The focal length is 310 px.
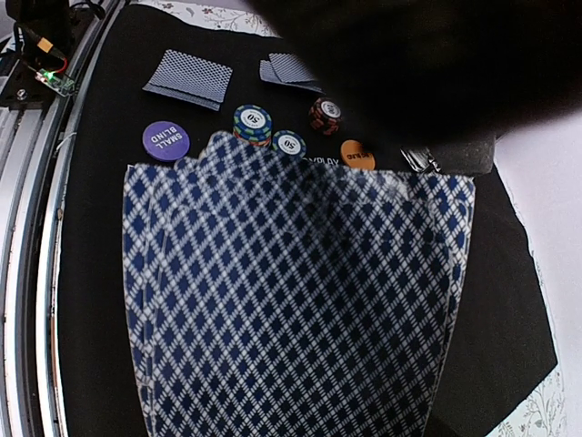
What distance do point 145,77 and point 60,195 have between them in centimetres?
15.3

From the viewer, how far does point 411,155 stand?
39.5cm

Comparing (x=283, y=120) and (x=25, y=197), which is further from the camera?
(x=283, y=120)

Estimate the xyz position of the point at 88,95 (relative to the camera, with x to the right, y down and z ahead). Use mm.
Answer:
(-199, -118, 241)

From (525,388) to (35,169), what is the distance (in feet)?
2.188

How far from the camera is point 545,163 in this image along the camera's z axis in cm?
45.1

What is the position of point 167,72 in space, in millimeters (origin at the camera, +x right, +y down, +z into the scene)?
(-141, -163, 305)

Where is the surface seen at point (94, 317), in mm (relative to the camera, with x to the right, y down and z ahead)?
(-138, 70, 177)

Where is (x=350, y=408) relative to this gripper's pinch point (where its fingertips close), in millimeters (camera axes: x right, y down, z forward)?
(10, -14, -40)

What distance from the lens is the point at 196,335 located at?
0.047m

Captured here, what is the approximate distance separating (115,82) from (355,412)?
1.105 ft

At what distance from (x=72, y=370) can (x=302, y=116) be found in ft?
1.125

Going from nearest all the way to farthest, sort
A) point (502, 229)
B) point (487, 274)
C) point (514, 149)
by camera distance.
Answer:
1. point (487, 274)
2. point (502, 229)
3. point (514, 149)

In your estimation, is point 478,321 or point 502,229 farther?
point 502,229

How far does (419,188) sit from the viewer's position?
57 mm

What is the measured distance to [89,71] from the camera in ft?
0.938

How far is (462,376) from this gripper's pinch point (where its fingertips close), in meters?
0.310

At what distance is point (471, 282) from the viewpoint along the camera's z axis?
0.359m

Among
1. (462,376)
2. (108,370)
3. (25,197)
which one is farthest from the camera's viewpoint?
(462,376)

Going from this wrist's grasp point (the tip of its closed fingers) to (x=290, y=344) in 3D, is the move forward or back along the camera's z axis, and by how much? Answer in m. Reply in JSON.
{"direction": "back", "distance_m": 0.041}

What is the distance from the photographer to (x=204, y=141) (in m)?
0.293

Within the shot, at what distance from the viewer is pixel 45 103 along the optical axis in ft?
0.773

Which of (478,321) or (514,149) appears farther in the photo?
(514,149)

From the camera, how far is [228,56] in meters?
0.360

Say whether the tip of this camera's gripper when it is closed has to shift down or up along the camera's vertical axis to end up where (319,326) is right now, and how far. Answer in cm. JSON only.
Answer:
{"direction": "up", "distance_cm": 3.2}

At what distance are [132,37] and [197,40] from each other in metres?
0.090

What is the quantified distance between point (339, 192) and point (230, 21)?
18.43 inches
